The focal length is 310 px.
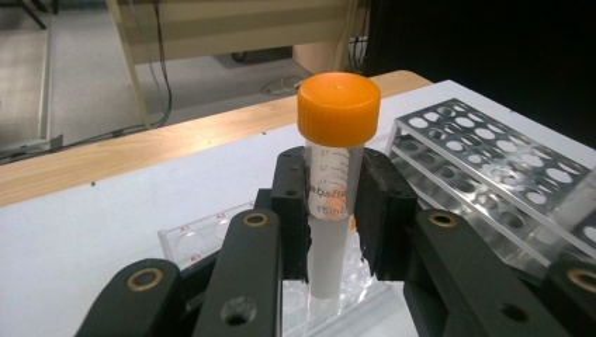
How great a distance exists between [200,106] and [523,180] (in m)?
1.717

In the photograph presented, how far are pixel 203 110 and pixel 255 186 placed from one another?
1.513 meters

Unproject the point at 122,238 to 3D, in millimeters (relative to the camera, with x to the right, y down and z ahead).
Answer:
(-155, 61, 268)

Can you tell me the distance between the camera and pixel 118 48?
2.391 metres

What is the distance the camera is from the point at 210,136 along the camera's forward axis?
1.390ft

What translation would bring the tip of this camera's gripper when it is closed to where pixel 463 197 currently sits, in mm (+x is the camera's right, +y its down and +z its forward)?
(141, 24, 165)

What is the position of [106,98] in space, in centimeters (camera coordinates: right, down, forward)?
(-113.5, -41.3, 179.5)

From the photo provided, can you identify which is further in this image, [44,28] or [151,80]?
[44,28]

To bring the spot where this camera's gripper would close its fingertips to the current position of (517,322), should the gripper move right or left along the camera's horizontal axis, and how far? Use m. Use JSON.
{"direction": "right", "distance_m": 0.024}

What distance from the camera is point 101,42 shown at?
245.4 centimetres

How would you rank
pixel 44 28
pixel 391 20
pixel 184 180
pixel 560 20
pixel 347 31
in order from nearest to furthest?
pixel 184 180
pixel 560 20
pixel 391 20
pixel 347 31
pixel 44 28

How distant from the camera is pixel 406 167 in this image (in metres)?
0.333

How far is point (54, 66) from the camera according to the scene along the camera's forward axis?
2072mm

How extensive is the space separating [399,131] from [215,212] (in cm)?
20.9

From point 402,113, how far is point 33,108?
2.011 metres

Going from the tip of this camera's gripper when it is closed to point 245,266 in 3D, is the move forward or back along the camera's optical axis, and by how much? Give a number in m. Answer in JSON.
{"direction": "back", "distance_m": 0.054}

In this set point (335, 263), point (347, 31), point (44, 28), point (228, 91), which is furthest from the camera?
point (44, 28)

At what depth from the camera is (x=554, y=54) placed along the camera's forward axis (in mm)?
868

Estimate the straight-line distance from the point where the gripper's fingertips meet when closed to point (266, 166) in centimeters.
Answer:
24.8

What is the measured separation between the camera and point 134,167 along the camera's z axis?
0.364 meters

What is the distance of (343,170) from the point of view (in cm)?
8.0

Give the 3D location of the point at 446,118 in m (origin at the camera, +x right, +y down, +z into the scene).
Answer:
(0.157, -0.053, 0.321)

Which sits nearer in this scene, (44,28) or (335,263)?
(335,263)

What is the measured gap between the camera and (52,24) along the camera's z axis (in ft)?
8.825

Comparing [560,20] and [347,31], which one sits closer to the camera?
[560,20]

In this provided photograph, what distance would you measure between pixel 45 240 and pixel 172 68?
2.120 meters

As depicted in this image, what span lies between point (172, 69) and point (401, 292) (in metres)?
2.237
